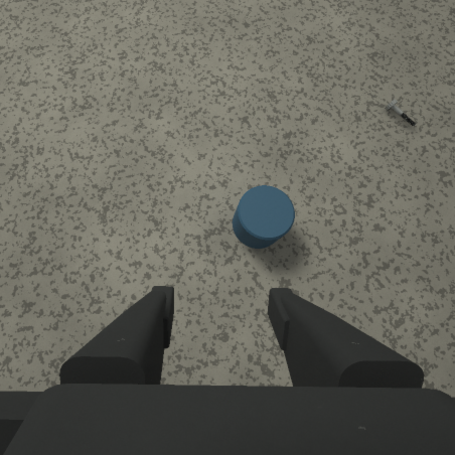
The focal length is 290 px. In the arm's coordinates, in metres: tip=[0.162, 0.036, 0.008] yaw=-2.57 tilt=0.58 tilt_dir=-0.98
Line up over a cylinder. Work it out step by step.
Cylinder: at (263, 216)
Where the gripper would land: (211, 300)
Offset right in the image ≈ 0.031 m
Offset up in the image ≈ 0.050 m
Image right, in the arm's axes = (cos(yaw), sin(yaw)) = (cos(-2.57), sin(-2.57)) = (-0.841, -0.541)
Image up, in the arm's axes = (-sin(yaw), cos(yaw)) = (0.541, -0.841)
Move = offset right × image right + offset up × image up = 0.031 × (-0.841, -0.541) + 0.050 × (0.541, -0.841) = (0.001, -0.059) m
Target = tip + move = (0.162, 0.036) + (0.001, -0.059) = (0.163, -0.023) m
Distance to move = √(0.001² + (-0.059)²) = 0.059 m
Lined up before the move (within 0.02 m)? 0.059 ≥ 0.02, so no
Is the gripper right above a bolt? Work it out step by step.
Bolt: at (399, 112)
Where the gripper would land: (211, 300)
Offset right in the image ≈ 0.156 m
Offset up in the image ≈ 0.152 m
Image right, in the arm's axes = (cos(yaw), sin(yaw)) = (cos(-2.57), sin(-2.57)) = (-0.841, -0.541)
Image up, in the arm's axes = (-sin(yaw), cos(yaw)) = (0.541, -0.841)
Move = offset right × image right + offset up × image up = 0.156 × (-0.841, -0.541) + 0.152 × (0.541, -0.841) = (-0.049, -0.212) m
Target = tip + move = (0.162, 0.036) + (-0.049, -0.212) = (0.113, -0.176) m
Distance to move = √((-0.049)² + (-0.212)²) = 0.218 m
Lined up (within 0.02 m)? 0.218 ≥ 0.02, so no
